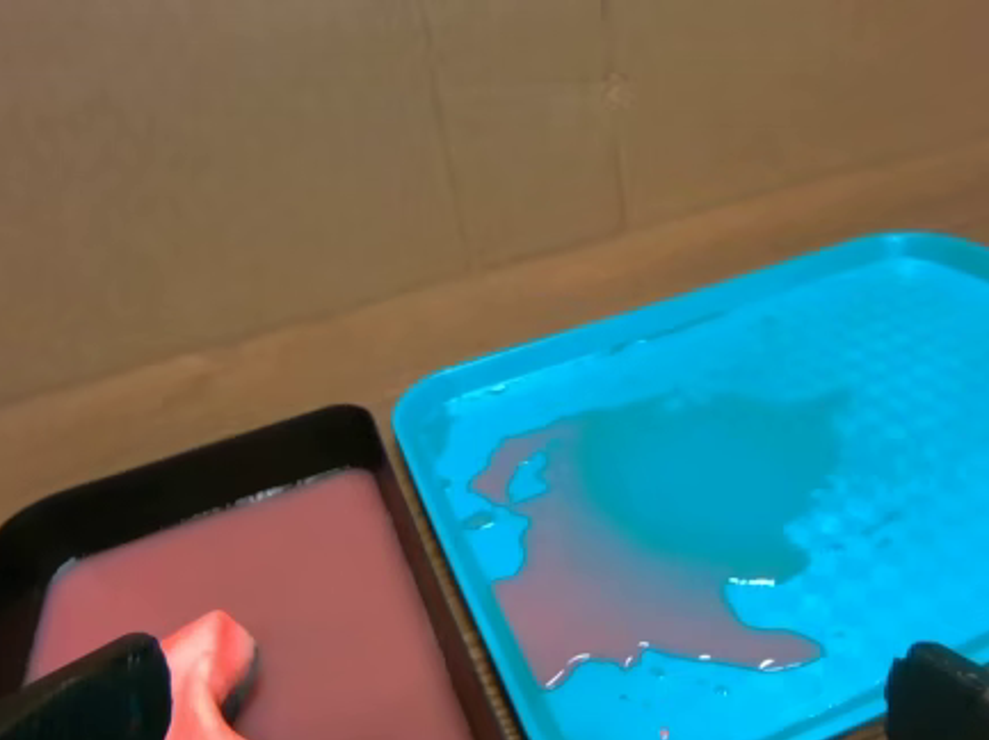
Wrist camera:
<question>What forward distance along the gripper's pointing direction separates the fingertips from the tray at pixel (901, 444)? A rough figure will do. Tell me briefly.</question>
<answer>10 inches forward.</answer>
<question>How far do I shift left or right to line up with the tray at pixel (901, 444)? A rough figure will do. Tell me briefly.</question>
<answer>That's 7 inches to the right.</answer>
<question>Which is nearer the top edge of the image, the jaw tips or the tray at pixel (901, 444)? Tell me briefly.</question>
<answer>The tray at pixel (901, 444) is nearer the top of the image than the jaw tips.</answer>
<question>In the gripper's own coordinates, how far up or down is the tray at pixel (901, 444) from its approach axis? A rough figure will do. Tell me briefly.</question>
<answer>You'd move 4 inches down.</answer>
